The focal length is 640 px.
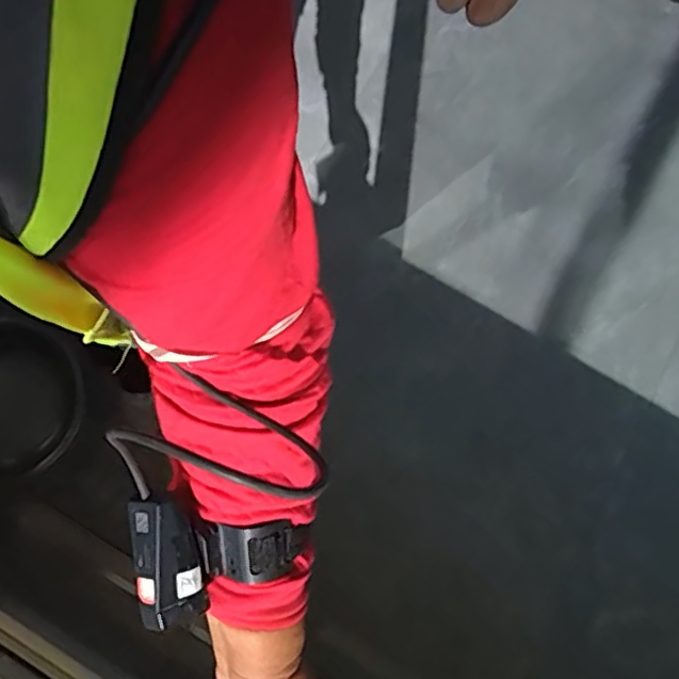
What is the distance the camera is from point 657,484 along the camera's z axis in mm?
1211

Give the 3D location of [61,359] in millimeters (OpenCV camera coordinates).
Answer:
(-495, 36, 1127)

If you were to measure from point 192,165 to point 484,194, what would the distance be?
119.7 centimetres

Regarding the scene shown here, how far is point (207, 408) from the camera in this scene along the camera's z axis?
33.7cm

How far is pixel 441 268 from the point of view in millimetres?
1289

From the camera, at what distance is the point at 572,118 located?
4.738ft

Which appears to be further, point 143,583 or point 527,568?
point 527,568

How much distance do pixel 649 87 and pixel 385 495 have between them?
41.03 inches

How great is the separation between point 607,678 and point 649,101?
1133 millimetres

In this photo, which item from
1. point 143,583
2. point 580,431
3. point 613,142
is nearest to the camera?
point 143,583

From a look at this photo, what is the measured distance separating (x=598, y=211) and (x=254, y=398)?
3.880 ft

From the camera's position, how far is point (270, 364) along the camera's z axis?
31.4cm

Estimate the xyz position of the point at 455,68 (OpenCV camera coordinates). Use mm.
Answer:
(254, -594, 1445)

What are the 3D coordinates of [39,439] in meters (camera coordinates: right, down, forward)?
(-0.498, 0.167, 1.047)

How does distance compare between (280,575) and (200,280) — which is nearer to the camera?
(200,280)

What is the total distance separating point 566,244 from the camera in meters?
1.32

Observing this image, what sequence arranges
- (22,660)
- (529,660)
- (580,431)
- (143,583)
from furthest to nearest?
(580,431) > (529,660) > (22,660) > (143,583)

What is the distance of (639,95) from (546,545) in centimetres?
97.5

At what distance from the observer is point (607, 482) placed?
118.8 centimetres

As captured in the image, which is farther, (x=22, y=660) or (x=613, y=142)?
(x=613, y=142)

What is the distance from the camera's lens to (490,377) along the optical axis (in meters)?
1.24

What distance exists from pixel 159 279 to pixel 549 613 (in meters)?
1.06

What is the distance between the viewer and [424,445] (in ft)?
3.96
